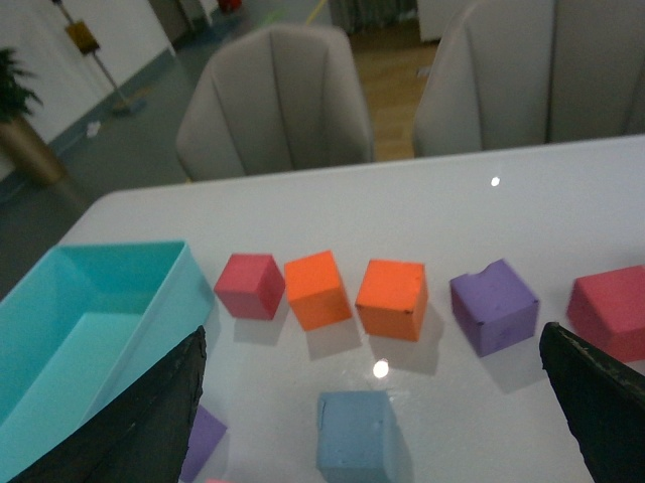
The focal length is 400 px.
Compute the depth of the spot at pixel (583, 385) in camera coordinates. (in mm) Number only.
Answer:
84
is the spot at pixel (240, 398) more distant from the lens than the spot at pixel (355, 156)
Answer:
nope
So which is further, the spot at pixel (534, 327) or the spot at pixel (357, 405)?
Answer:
spot at pixel (534, 327)
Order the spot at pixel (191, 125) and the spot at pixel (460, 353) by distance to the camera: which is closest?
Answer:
spot at pixel (460, 353)
